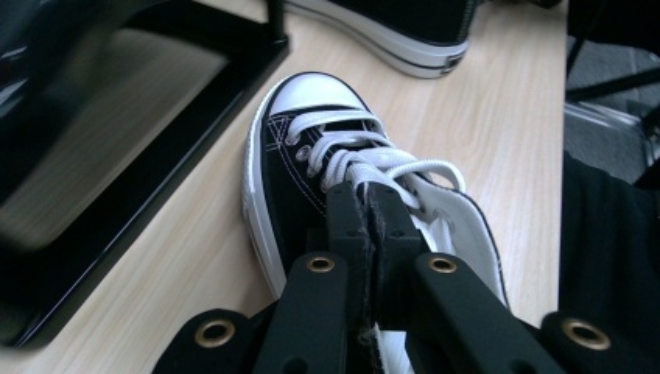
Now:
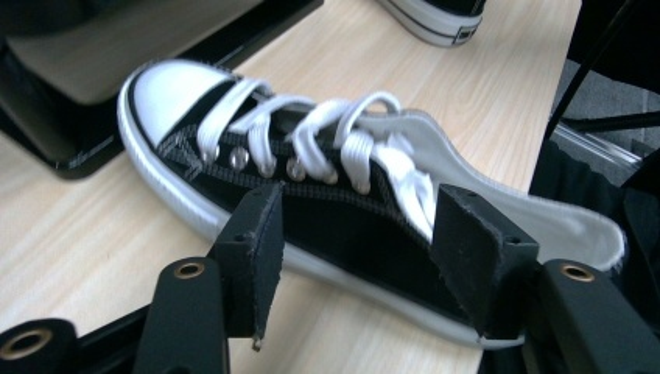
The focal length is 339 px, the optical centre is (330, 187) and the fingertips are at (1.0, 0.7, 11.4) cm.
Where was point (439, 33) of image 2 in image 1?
[426, 66]
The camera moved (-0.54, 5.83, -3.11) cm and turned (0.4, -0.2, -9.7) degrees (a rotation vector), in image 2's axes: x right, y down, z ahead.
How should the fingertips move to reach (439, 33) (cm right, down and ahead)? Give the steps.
Match in image 1: (426, 66)
Lens distortion: small
Without the rotation = (426, 66) rotated by (-0.4, 0.2, 9.7) degrees = (446, 86)
Shift in y = 86 − 33 = 53 px
Pixels from centre = 86 − 187 = -101 px
Depth = (focal length × move down − pixels from centre × move ahead) / shift = (339 × 5.83 − (-101) × (-3.11)) / 53 = (1976.37 − 314.11) / 53 = 1662.26 / 53 = 31.4 cm
Right of the camera ≈ 10.3 cm
Down from the camera ≈ -14.4 cm
Offset = (right, down, depth) − fingertips = (10.3, -14.4, 31.4) − (1.0, 0.7, 11.4) = (9.3, -15.1, 20.0) cm
Would the fingertips close on that exact spot? no
